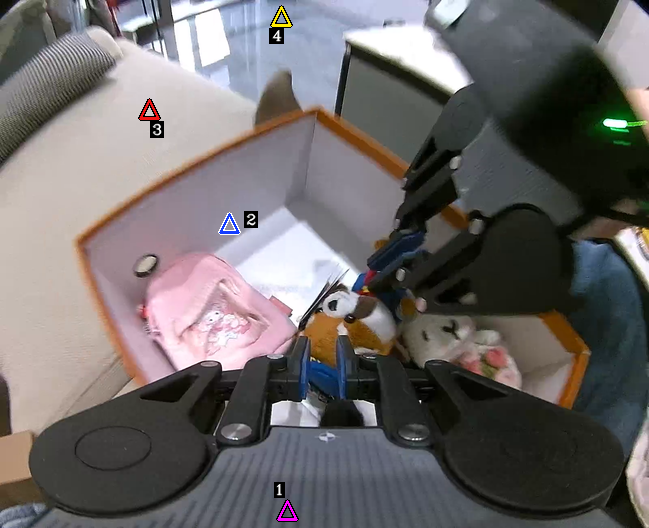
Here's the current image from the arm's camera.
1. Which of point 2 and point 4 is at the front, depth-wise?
Point 2
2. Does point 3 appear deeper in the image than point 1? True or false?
True
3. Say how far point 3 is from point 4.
Around 182.9 centimetres
